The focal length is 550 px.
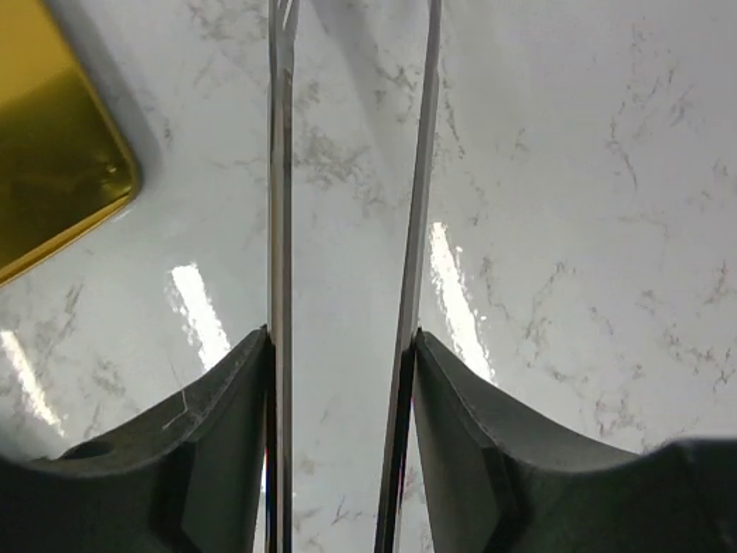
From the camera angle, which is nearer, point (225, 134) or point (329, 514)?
point (225, 134)

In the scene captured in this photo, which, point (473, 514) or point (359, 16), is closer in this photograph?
point (473, 514)

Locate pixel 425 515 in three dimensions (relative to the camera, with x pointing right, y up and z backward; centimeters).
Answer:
(2.7, -11.3, -26.2)

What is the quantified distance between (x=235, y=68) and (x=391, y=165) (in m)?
0.08

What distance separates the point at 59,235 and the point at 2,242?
0.095ft

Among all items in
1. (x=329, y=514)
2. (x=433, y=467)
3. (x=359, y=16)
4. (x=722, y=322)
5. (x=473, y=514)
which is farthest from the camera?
(x=329, y=514)

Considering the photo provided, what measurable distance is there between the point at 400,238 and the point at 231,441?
0.15m

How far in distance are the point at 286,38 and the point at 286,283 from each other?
102 millimetres

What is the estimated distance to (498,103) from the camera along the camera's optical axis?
225mm

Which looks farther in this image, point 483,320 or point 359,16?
point 483,320

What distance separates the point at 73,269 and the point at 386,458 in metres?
0.17

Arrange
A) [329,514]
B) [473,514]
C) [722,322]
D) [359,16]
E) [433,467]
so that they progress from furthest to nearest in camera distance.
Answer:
[329,514] → [722,322] → [359,16] → [433,467] → [473,514]

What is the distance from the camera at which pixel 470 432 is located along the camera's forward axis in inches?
3.26

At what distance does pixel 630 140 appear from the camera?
22.7cm

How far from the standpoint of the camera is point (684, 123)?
0.739 ft

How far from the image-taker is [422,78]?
0.22 metres

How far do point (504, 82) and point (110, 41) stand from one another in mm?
163

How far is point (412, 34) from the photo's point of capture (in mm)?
220

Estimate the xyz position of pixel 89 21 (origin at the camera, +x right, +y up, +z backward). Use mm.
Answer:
(-116, 105, -220)

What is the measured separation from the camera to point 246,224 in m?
0.24

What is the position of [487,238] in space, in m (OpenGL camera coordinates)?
(0.050, 0.016, -0.235)

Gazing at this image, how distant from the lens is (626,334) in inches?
9.56

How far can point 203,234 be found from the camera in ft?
0.78
